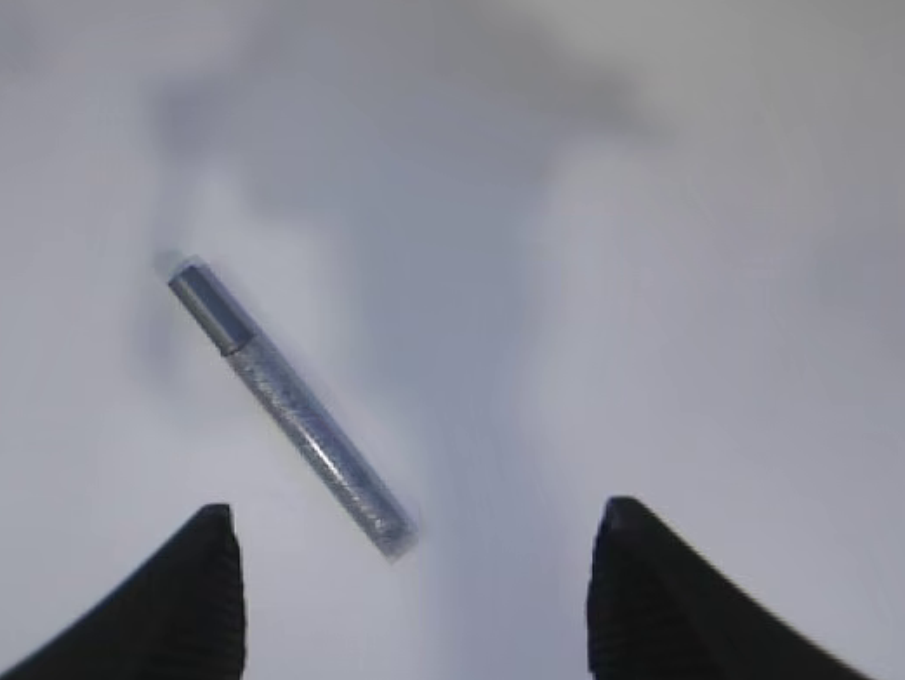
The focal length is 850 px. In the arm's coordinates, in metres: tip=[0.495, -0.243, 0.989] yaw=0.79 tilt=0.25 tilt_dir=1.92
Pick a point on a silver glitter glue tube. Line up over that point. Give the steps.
Silver glitter glue tube: pixel (223, 319)
Where the gripper would land: (345, 312)
Offset right in the picture ≈ -0.042 m
Offset up in the picture ≈ 0.000 m
Picture right, in the arm's axes = (cos(yaw), sin(yaw)) = (cos(0.79), sin(0.79)) = (0.704, 0.710)
Picture up, in the arm's axes = (-sin(yaw), cos(yaw)) = (-0.710, 0.704)
Move = offset right × picture right + offset up × picture up = -0.042 × (0.704, 0.710) + 0.000 × (-0.710, 0.704) = (-0.030, -0.030) m
Target = tip + move = (0.495, -0.243) + (-0.030, -0.030) = (0.465, -0.273) m
Distance to move = √((-0.030)² + (-0.030)²) = 0.042 m
Lined up before moving (within 0.02 m)? 0.042 ≥ 0.02, so no
